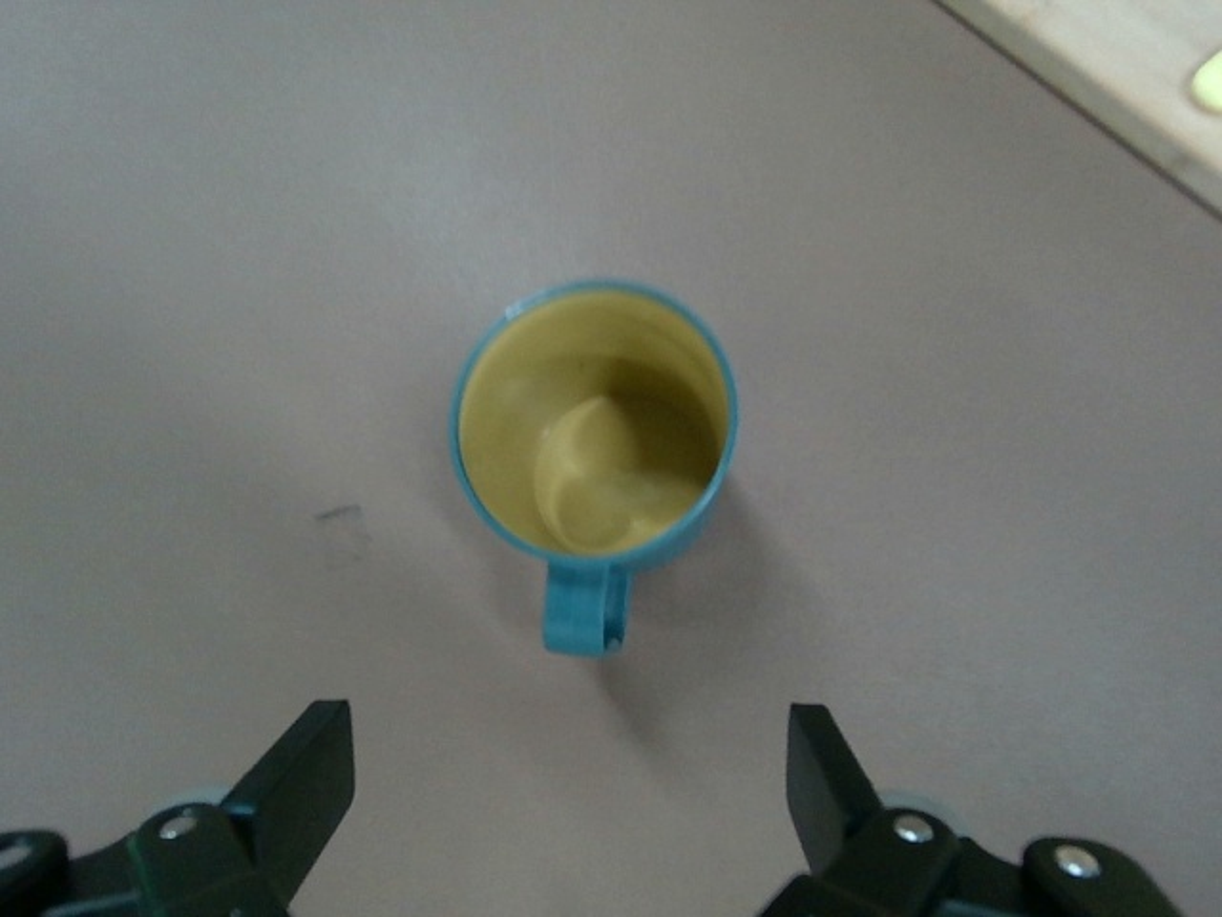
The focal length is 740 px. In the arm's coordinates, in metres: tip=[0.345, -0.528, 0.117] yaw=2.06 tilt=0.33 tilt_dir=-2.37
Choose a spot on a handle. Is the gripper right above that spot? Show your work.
Handle: pixel (587, 600)
Going straight down, the gripper lands at: (622, 699)
Offset right in the image ≈ -0.001 m
Offset up in the image ≈ 0.034 m
Image right, in the arm's axes = (cos(yaw), sin(yaw)) = (cos(2.06), sin(2.06)) = (-0.470, 0.883)
Image up, in the arm's axes = (-sin(yaw), cos(yaw)) = (-0.883, -0.470)
Move = offset right × image right + offset up × image up = -0.001 × (-0.470, 0.883) + 0.034 × (-0.883, -0.470) = (-0.030, -0.017) m
Target = tip + move = (0.345, -0.528) + (-0.030, -0.017) = (0.315, -0.545) m
Length of the move = √((-0.030)² + (-0.017)²) = 0.034 m
Lined up (within 0.02 m)? 0.034 ≥ 0.02, so no
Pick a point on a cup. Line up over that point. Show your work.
Cup: pixel (596, 402)
Going straight down, the gripper lands at: (622, 699)
Offset right in the image ≈ -0.008 m
Offset up in the image ≈ 0.119 m
Image right, in the arm's axes = (cos(yaw), sin(yaw)) = (cos(2.06), sin(2.06)) = (-0.470, 0.883)
Image up, in the arm's axes = (-sin(yaw), cos(yaw)) = (-0.883, -0.470)
Move = offset right × image right + offset up × image up = -0.008 × (-0.470, 0.883) + 0.119 × (-0.883, -0.470) = (-0.101, -0.063) m
Target = tip + move = (0.345, -0.528) + (-0.101, -0.063) = (0.244, -0.591) m
Length of the move = √((-0.101)² + (-0.063)²) = 0.119 m
Lined up before the move (within 0.02 m)? 0.119 ≥ 0.02, so no
